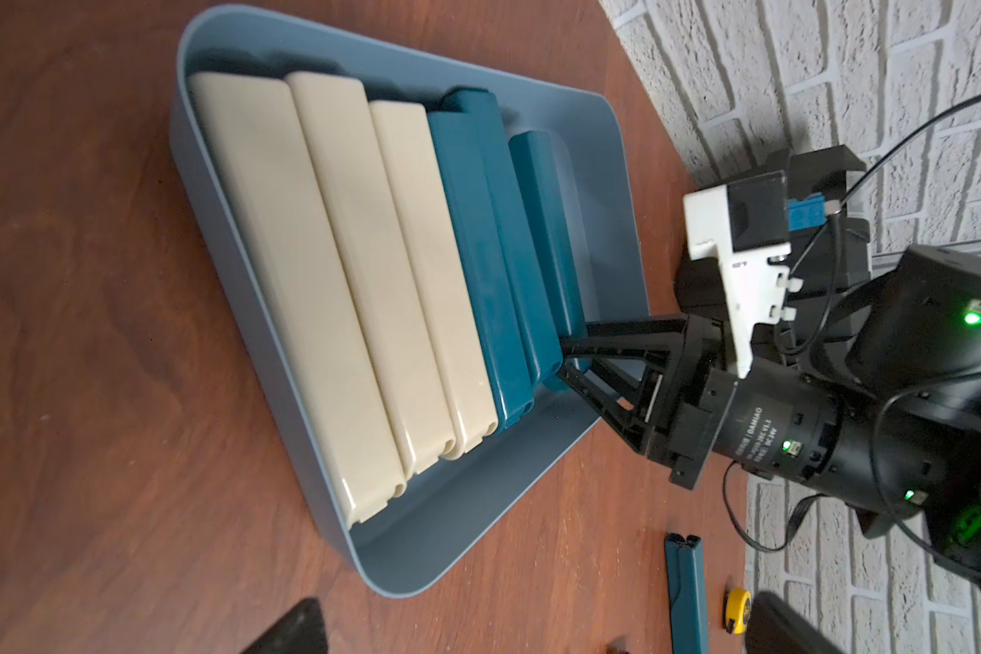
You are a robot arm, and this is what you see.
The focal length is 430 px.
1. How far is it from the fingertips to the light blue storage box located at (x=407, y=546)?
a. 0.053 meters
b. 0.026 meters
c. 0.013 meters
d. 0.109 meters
d
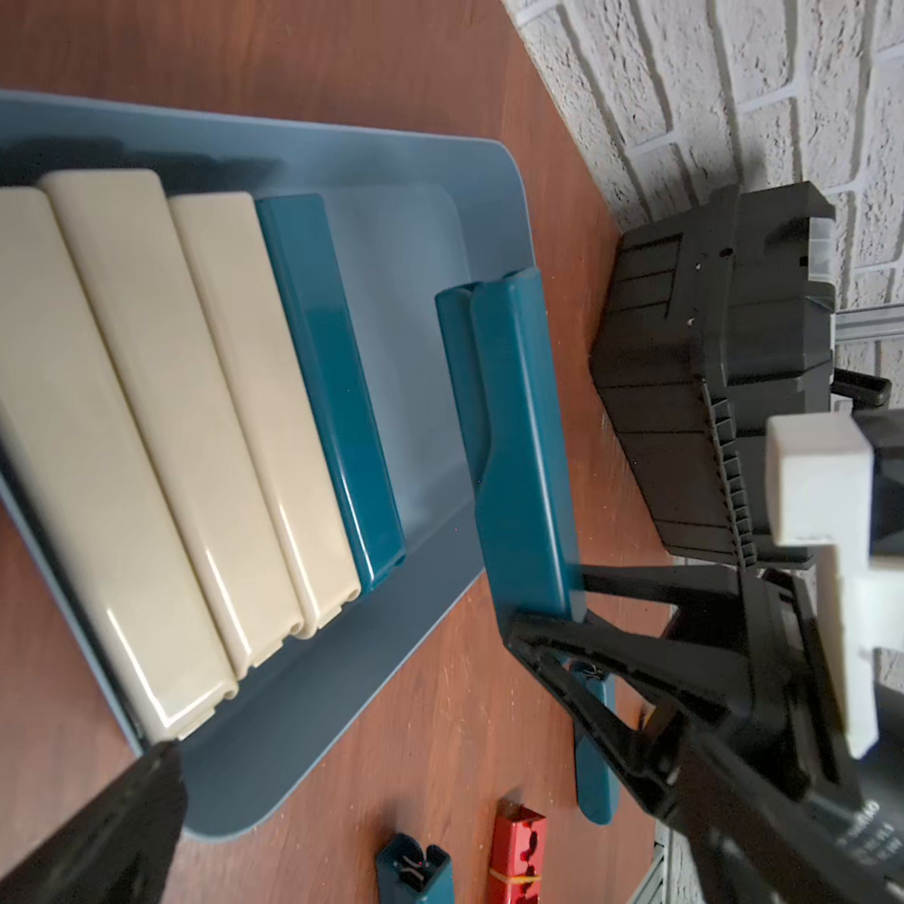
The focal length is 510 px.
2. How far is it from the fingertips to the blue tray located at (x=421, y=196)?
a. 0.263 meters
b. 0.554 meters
a
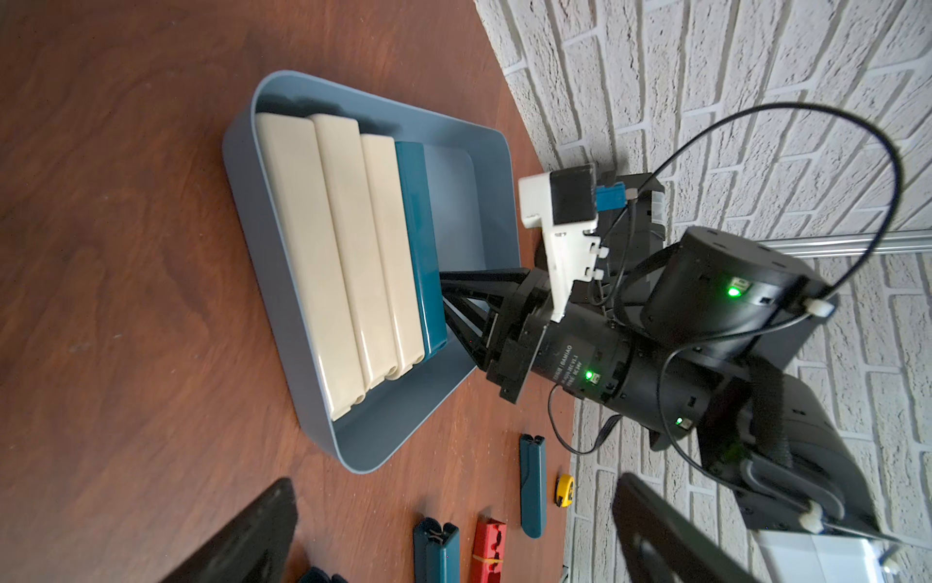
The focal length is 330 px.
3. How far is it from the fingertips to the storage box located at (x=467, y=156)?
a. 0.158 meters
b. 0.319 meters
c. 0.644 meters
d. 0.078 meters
b
